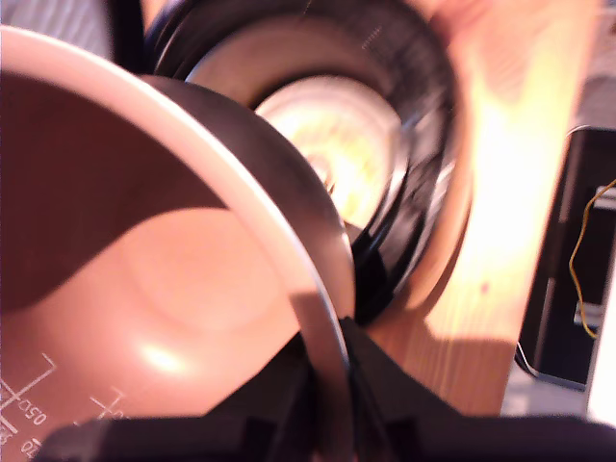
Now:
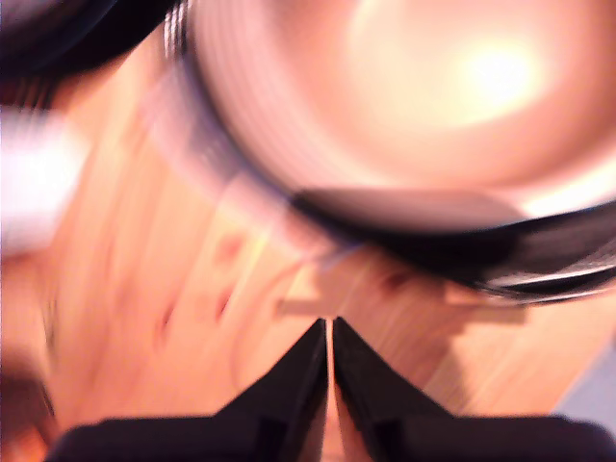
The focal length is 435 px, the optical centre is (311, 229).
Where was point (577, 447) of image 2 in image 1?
on the gripper
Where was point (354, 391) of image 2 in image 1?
on the gripper
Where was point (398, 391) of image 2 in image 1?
on the gripper
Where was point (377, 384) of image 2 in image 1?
on the gripper
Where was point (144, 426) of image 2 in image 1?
on the gripper
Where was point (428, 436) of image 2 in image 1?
on the gripper
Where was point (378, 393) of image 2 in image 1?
on the gripper
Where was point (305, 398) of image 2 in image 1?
on the gripper
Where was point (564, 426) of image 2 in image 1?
on the gripper
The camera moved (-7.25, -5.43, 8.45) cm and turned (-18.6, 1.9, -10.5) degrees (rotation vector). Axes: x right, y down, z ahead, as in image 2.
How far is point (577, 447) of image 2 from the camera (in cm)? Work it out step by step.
Match in image 1: it moves with the camera, so can't triangulate
Depth by eye: about 5.1 cm
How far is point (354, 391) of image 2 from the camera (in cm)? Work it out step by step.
Match in image 1: it moves with the camera, so can't triangulate
Depth by eye: about 8.9 cm
